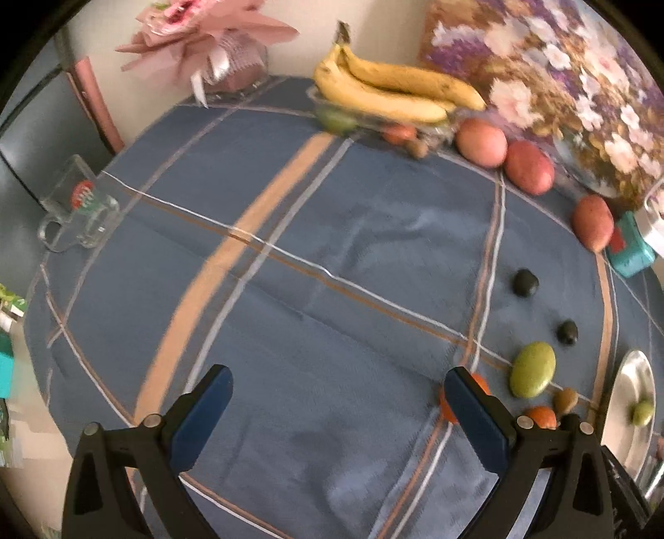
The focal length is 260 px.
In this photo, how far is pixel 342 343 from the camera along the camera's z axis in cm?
18.5

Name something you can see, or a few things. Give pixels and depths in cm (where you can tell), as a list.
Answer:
- mango [533, 368]: 14.8 cm
- glass mug [76, 211]
- pink bouquet [208, 36]

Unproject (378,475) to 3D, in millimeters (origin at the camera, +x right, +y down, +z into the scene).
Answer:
(31, 133, 146)

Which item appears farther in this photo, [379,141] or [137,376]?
[379,141]

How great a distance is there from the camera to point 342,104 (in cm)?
23.5

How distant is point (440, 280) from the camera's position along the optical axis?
20.6 cm

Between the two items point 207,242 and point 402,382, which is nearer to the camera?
point 402,382

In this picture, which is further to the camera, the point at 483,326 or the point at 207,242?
the point at 207,242

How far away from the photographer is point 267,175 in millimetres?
254

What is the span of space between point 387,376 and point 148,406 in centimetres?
20.2

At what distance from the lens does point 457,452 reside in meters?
0.151

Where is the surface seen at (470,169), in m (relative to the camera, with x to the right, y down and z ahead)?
(0.172, -0.154, 0.265)

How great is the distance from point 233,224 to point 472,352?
24.3cm

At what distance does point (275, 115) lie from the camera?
0.309m

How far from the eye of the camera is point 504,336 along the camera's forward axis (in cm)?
18.6

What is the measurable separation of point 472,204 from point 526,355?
0.169m

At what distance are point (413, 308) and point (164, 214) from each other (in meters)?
0.281

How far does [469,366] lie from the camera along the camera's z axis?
177 millimetres
